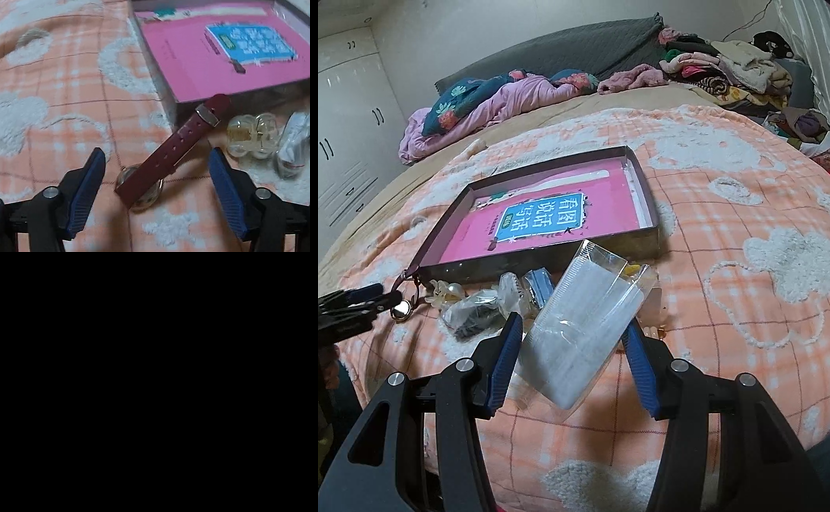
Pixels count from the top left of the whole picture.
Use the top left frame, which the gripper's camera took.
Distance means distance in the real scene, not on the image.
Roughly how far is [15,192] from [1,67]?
7.31 inches

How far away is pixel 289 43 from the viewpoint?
256 millimetres

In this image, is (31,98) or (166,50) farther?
(166,50)

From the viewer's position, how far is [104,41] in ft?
0.796

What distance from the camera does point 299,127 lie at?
154 millimetres

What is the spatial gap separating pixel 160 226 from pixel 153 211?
0.013 meters

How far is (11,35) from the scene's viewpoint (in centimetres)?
22.9

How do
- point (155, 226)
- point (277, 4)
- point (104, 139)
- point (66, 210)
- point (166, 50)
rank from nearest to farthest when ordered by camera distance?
1. point (66, 210)
2. point (155, 226)
3. point (104, 139)
4. point (166, 50)
5. point (277, 4)

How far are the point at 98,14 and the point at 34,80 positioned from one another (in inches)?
5.56

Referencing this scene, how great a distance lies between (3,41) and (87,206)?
0.280 m

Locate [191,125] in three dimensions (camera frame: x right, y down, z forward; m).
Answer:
(0.021, 0.000, 0.123)

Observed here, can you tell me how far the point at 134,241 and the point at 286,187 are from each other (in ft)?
0.426

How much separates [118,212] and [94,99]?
0.348 feet

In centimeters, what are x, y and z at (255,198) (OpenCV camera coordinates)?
(4.0, 3.0, 7.3)

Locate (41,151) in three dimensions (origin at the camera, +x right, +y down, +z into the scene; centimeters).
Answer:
(-9.6, 2.3, 15.8)

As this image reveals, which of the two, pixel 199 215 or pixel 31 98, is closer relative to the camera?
pixel 199 215

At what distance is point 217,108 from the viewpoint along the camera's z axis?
0.132 metres

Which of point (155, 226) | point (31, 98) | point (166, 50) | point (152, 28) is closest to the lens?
point (155, 226)

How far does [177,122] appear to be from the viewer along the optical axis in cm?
15.9

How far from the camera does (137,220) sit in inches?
5.48

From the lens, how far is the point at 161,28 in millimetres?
260

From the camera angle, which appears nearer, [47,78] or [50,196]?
[50,196]

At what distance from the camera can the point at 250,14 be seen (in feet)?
0.987
